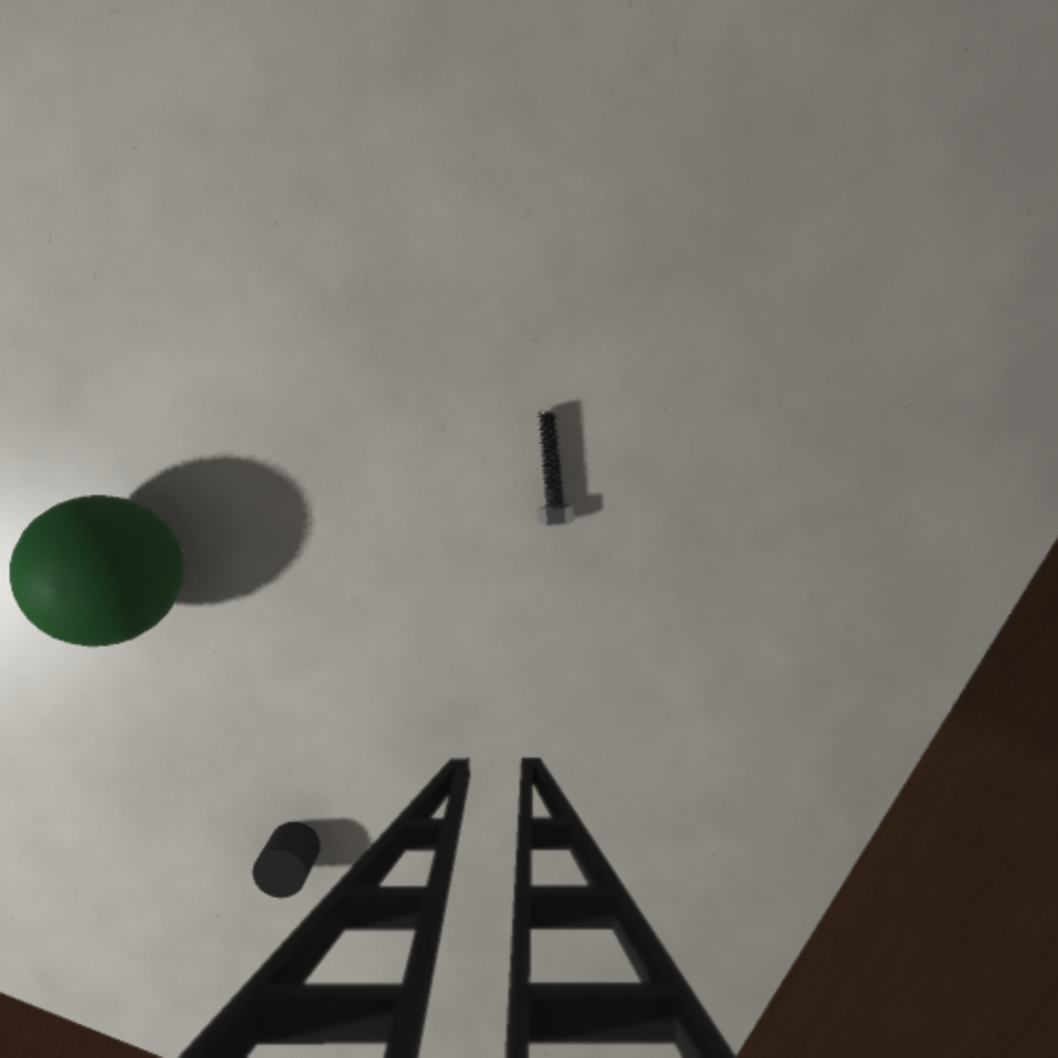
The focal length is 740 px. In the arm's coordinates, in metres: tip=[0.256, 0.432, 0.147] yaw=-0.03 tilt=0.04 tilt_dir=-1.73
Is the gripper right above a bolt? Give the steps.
Bolt: pixel (552, 475)
Spot straight below the gripper: (518, 585)
Error right in the picture ≈ 0.015 m
Error up in the picture ≈ 0.046 m
Picture right, in the arm's axes = (cos(yaw), sin(yaw)) = (cos(-0.03), sin(-0.03)) = (1.000, -0.030)
Picture up, in the arm's axes = (-sin(yaw), cos(yaw)) = (0.030, 1.000)
Move = error right × picture right + error up × picture up = 0.015 × (1.000, -0.030) + 0.046 × (0.030, 1.000) = (0.016, 0.046) m
Goal = tip + move = (0.256, 0.432) + (0.016, 0.046) = (0.272, 0.478) m
Length of the move = √(0.016² + 0.046²) = 0.049 m
Lined up (within 0.02 m)? 0.049 ≥ 0.02, so no
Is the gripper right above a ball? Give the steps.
Ball: pixel (97, 571)
Spot straight below the gripper: (518, 585)
Error right in the picture ≈ -0.142 m
Error up in the picture ≈ 0.020 m
Picture right, in the arm's axes = (cos(yaw), sin(yaw)) = (cos(-0.03), sin(-0.03)) = (1.000, -0.030)
Picture up, in the arm's axes = (-sin(yaw), cos(yaw)) = (0.030, 1.000)
Move = error right × picture right + error up × picture up = -0.142 × (1.000, -0.030) + 0.020 × (0.030, 1.000) = (-0.141, 0.024) m
Goal = tip + move = (0.256, 0.432) + (-0.141, 0.024) = (0.115, 0.456) m
Length of the move = √((-0.141)² + 0.024²) = 0.143 m
Lined up (within 0.02 m)? 0.143 ≥ 0.02, so no
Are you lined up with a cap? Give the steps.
Cap: pixel (286, 860)
Spot straight below the gripper: (518, 585)
Error right in the picture ≈ -0.098 m
Error up in the picture ≈ -0.112 m
Picture right, in the arm's axes = (cos(yaw), sin(yaw)) = (cos(-0.03), sin(-0.03)) = (1.000, -0.030)
Picture up, in the arm's axes = (-sin(yaw), cos(yaw)) = (0.030, 1.000)
Move = error right × picture right + error up × picture up = -0.098 × (1.000, -0.030) + (-0.112) × (0.030, 1.000) = (-0.101, -0.109) m
Goal = tip + move = (0.256, 0.432) + (-0.101, -0.109) = (0.155, 0.323) m
Length of the move = √((-0.101)² + (-0.109)²) = 0.149 m
Lined up (within 0.02 m)? 0.149 ≥ 0.02, so no
